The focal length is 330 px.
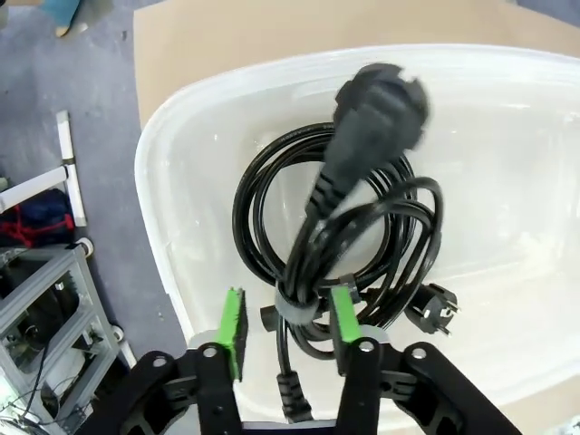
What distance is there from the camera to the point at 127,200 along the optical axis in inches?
48.02

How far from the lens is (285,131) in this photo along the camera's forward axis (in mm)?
204

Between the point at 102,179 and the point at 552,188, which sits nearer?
the point at 552,188

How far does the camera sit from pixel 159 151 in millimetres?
125

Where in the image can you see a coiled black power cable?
[273,194]

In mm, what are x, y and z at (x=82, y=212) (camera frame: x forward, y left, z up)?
(1228, 894, 47)

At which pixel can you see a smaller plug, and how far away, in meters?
[434, 309], 0.219 meters

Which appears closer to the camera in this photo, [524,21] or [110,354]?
[524,21]

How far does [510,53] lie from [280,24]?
0.154m

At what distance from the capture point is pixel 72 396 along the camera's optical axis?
1.045m

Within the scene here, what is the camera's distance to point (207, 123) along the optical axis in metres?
0.139

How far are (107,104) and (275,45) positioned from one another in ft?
3.830

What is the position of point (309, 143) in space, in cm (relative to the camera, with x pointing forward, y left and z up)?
(19.3, -1.2, 4.8)

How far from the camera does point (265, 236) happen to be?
229mm

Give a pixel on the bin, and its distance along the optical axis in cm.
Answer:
(159, 194), 13.5 cm

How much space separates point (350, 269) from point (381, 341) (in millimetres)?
138

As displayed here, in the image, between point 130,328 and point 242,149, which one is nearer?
point 242,149

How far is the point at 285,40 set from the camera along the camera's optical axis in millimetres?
203

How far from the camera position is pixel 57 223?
118.4 centimetres

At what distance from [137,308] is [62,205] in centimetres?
59.9
